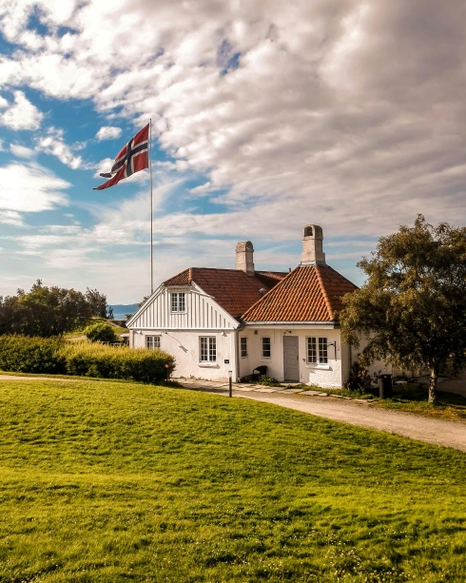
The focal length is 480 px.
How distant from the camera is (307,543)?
686cm

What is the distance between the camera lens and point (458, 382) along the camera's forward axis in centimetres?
2656

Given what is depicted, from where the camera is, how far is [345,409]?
61.2 feet

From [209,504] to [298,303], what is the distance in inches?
711

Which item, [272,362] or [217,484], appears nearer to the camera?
[217,484]

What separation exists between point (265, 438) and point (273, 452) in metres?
0.98

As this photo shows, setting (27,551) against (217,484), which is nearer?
(27,551)

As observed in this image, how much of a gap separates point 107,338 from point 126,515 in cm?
3508

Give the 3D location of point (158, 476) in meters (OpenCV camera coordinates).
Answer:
(-1.55, 3.83, 9.85)

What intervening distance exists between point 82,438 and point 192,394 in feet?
21.3

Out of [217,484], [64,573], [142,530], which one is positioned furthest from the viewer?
[217,484]

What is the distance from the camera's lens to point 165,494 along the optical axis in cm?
869

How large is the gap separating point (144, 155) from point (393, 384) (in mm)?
20375

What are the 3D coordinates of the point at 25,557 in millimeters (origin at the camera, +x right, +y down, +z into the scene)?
(-2630, 3373, 5965)

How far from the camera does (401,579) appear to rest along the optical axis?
5.97 metres

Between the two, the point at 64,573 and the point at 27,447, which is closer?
the point at 64,573

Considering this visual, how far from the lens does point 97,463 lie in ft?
35.1

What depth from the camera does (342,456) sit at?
12.0m

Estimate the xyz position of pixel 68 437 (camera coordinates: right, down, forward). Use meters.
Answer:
(-4.24, 3.79, 12.27)

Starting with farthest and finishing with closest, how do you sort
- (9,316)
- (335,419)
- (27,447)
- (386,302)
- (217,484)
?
1. (9,316)
2. (386,302)
3. (335,419)
4. (27,447)
5. (217,484)

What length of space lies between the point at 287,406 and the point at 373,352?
4.51 meters

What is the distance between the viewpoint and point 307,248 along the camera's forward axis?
28.3 meters

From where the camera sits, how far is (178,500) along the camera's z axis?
836 cm
